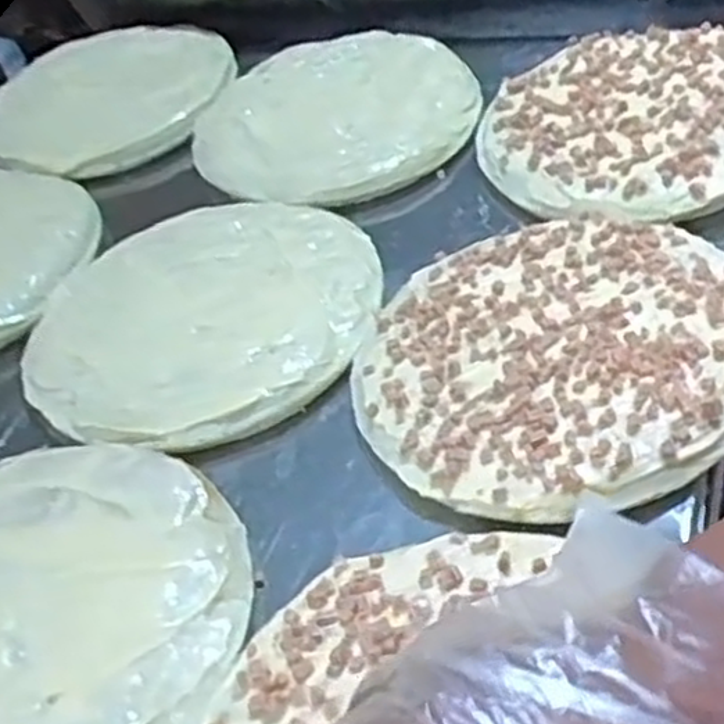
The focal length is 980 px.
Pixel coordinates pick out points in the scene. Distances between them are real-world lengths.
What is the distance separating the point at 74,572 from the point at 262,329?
16.2cm

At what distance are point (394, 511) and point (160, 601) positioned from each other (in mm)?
112

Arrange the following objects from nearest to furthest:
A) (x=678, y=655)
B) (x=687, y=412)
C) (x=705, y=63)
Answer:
(x=678, y=655) → (x=687, y=412) → (x=705, y=63)

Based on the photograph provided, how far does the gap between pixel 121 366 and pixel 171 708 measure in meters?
0.202

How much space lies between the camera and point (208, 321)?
545 mm

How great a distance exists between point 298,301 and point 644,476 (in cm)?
21.6

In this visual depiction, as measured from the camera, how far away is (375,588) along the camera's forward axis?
39.7 cm

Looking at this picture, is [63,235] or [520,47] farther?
[520,47]

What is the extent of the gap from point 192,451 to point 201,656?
0.122 metres

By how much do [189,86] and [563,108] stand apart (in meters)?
0.267

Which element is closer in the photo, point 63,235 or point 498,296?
point 498,296

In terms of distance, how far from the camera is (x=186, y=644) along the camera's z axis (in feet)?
1.333

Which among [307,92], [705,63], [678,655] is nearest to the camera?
[678,655]

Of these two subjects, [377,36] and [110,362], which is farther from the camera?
[377,36]

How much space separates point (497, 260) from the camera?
20.92 inches

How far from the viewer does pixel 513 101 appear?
63.4cm

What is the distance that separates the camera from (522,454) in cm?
43.4

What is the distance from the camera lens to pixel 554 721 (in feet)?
0.819

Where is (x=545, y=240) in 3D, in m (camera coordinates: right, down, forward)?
(0.102, -0.067, 0.537)

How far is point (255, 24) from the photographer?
835mm

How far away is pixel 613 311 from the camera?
479mm

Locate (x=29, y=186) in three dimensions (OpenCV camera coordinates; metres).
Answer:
(-0.228, -0.120, 0.680)

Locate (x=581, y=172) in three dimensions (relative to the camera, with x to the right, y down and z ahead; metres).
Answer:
(0.130, -0.112, 0.572)
